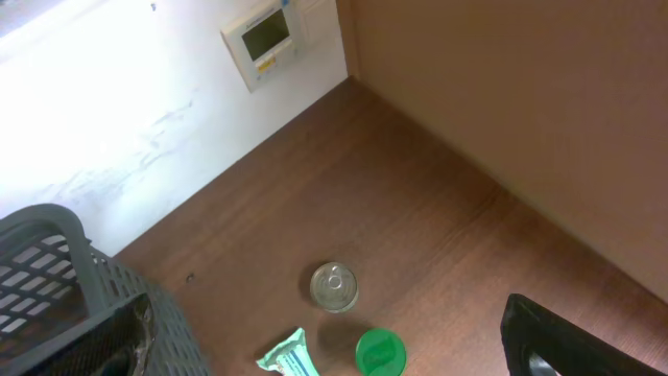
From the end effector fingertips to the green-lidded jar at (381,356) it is 0.389 m.
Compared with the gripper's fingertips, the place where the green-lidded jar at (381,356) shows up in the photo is lower.
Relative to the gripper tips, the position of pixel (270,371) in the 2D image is lower.
